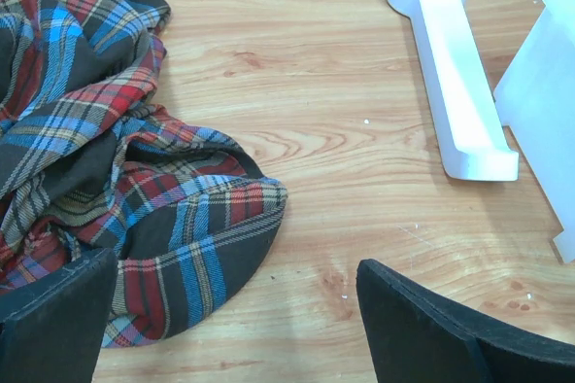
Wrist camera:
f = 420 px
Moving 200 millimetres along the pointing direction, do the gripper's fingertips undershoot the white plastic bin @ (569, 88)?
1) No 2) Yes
1
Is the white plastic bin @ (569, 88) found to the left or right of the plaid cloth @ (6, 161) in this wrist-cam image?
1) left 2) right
2
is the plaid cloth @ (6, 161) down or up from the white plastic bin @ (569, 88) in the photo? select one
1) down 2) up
1
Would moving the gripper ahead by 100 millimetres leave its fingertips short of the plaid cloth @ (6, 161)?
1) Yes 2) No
2
